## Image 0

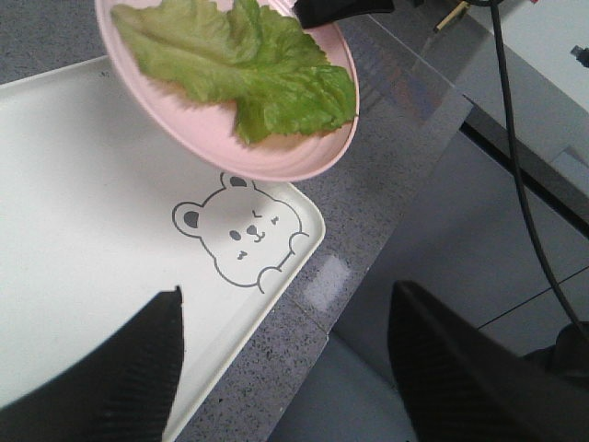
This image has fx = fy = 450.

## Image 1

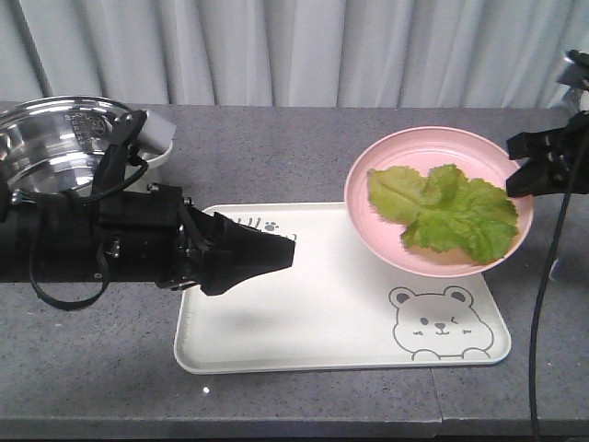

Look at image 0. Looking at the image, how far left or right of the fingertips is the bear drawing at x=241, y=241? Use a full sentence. Laterally, the bear drawing at x=241, y=241 lies away from the gripper tips by 2.9 cm left.
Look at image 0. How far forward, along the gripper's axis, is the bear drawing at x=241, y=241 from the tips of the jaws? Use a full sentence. Counting only the direction the gripper points, the bear drawing at x=241, y=241 is ahead of the jaw tips by 22.8 cm.
